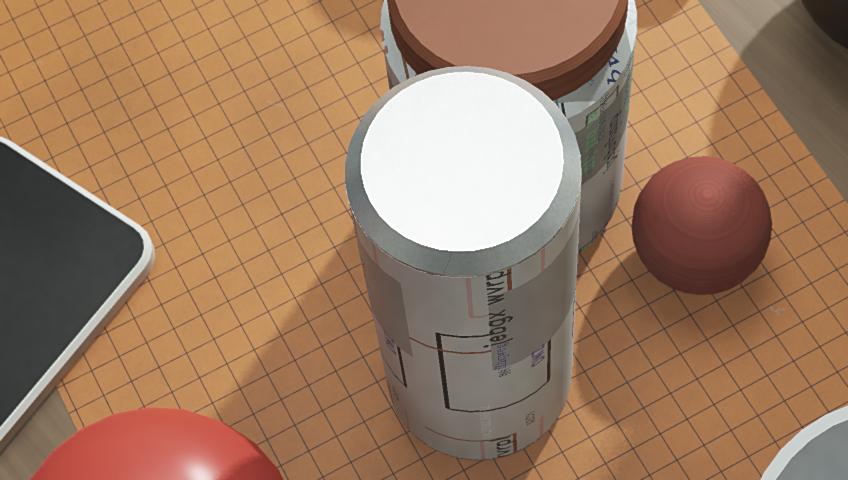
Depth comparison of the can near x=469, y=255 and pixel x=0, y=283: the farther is pixel x=0, y=283.
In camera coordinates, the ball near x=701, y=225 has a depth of 49.0cm.
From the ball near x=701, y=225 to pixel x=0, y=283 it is 20.6cm.
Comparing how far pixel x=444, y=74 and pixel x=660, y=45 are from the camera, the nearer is pixel x=444, y=74.
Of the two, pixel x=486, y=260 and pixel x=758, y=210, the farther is pixel x=758, y=210.
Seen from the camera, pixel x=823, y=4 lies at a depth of 52.1cm.
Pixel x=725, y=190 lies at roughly 49.3cm from the camera.
